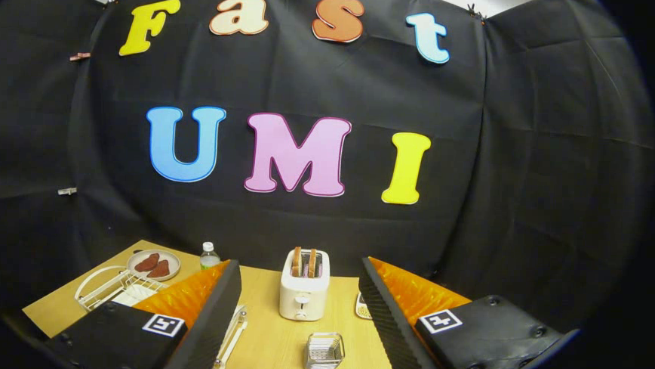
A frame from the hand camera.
Query: what is distance of pixel 514,156 to the camera
Result: It's roughly 0.770 m from the lens.
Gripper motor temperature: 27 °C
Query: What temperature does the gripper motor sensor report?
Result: The gripper motor sensor reports 27 °C.
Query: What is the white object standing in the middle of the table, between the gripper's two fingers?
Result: It is a toaster with slices of bread in it.
Query: How much distance lies between the wooden table seen at 274,344 and pixel 439,72, point to point?
Result: approx 1.175 m
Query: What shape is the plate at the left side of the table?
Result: The plate is round.
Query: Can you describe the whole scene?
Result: A gripper with two black and orange fingers is held over a light wooden table with several kitchen items on it. Behind the table hangs a black cloth decorated with large colourful letters.
